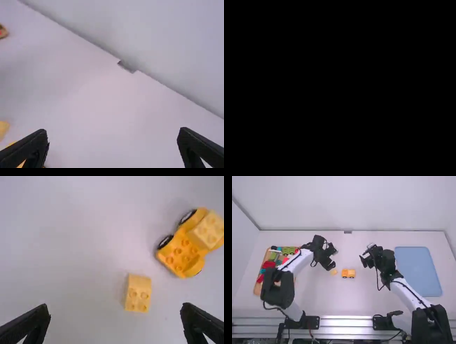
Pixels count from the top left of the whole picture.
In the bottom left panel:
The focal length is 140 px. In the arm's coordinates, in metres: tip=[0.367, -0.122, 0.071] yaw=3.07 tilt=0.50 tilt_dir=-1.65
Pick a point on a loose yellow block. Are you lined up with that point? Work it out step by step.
Loose yellow block: at (138, 292)
Going straight down, the gripper lands at: (115, 288)
Offset right in the image ≈ 0.030 m
Offset up in the image ≈ -0.004 m
Image right, in the arm's axes = (cos(yaw), sin(yaw)) = (cos(3.07), sin(3.07)) = (-0.997, 0.072)
Image up, in the arm's axes = (-sin(yaw), cos(yaw)) = (-0.072, -0.997)
Move = offset right · image right + offset up · image up = 0.030 · (-0.997, 0.072) + (-0.004) · (-0.072, -0.997) = (-0.030, 0.006) m
New position = tip + move = (0.367, -0.122) + (-0.030, 0.006) = (0.337, -0.116) m
Distance to move = √((-0.030)² + 0.006²) = 0.031 m
Lined up (within 0.02 m)? 0.031 ≥ 0.02, so no
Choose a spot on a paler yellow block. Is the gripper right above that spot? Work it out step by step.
Paler yellow block: at (209, 230)
Going straight down, the gripper lands at: (115, 288)
Offset right in the image ≈ 0.116 m
Offset up in the image ≈ 0.075 m
Image right, in the arm's axes = (cos(yaw), sin(yaw)) = (cos(3.07), sin(3.07)) = (-0.997, 0.072)
Image up, in the arm's axes = (-sin(yaw), cos(yaw)) = (-0.072, -0.997)
Move = offset right · image right + offset up · image up = 0.116 · (-0.997, 0.072) + 0.075 · (-0.072, -0.997) = (-0.121, -0.066) m
New position = tip + move = (0.367, -0.122) + (-0.121, -0.066) = (0.246, -0.188) m
Distance to move = √((-0.121)² + (-0.066)²) = 0.138 m
Lined up (within 0.02 m)? 0.138 ≥ 0.02, so no
